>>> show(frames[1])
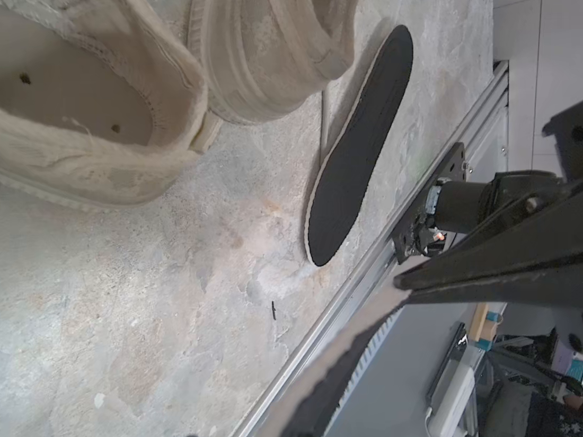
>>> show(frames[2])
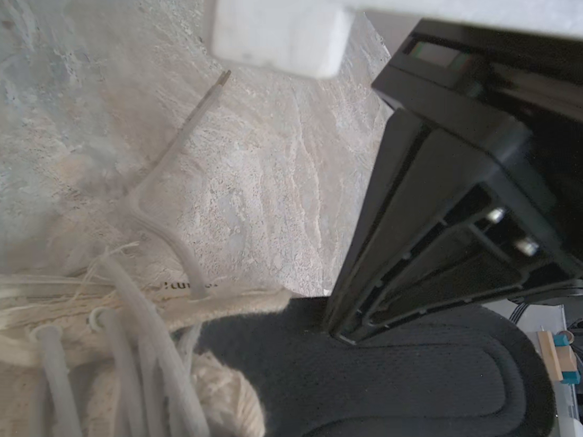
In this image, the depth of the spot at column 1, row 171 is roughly 144 mm.
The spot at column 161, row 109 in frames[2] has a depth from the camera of 218 mm.
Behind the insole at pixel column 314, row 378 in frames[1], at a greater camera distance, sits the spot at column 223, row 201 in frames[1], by 150 mm.
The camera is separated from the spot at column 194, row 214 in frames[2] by 213 mm.
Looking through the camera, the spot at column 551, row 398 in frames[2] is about 153 mm away.
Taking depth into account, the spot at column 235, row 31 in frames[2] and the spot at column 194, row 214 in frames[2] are 153 mm apart.
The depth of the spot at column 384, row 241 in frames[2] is 128 mm.
